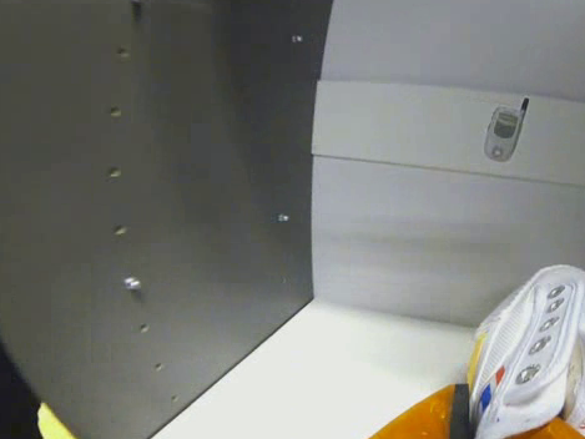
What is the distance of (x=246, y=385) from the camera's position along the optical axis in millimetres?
271

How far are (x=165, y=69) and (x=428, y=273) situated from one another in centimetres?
27.8

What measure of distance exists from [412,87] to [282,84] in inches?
4.15

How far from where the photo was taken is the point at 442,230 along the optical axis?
1.065 feet

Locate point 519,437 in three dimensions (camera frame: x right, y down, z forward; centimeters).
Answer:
(5.6, 7.4, 8.9)

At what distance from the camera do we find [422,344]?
0.31 m

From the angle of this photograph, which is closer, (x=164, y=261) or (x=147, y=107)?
(x=147, y=107)

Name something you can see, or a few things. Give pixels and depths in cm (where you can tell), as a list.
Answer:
- cabinet floor (321, 393): 25.8 cm
- horizontal rail (420, 131): 31.3 cm
- small fitting (505, 131): 27.6 cm
- white shoe (560, 356)
- open shoe cabinet (84, 156)

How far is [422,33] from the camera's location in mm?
291

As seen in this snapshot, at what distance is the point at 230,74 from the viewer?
0.828 ft

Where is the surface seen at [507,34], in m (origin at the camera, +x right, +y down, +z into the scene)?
(0.152, -0.170, 0.256)

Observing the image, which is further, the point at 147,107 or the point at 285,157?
the point at 285,157

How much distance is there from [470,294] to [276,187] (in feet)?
0.64

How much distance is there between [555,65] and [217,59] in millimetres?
246

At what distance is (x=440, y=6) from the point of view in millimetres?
278

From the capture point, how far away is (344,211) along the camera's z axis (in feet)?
1.20

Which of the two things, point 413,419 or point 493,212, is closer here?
point 413,419

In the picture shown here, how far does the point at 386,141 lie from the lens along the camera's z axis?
1.083ft
